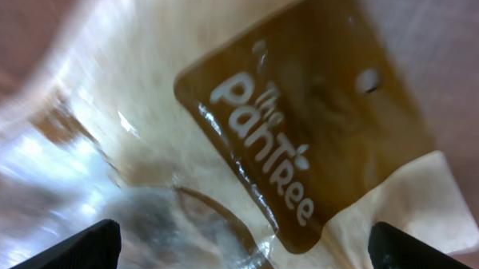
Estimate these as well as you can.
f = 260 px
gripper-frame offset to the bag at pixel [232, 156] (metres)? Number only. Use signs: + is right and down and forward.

[-0.006, -0.022, 0.019]

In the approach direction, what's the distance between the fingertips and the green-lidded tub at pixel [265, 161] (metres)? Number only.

Not in the image.

